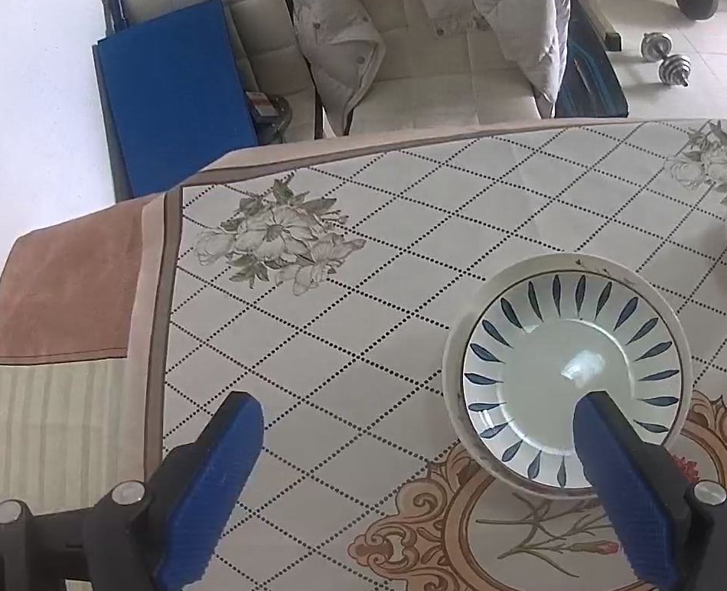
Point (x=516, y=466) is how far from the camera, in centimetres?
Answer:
roughly 31 centimeters
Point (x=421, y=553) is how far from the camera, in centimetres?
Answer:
roughly 34 centimeters
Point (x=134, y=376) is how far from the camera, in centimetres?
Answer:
roughly 46 centimeters
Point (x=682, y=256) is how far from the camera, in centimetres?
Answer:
roughly 39 centimeters
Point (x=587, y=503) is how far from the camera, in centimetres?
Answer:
roughly 32 centimeters
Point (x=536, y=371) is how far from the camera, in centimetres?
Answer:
roughly 36 centimeters
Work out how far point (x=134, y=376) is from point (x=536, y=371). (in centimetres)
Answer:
roughly 40 centimeters
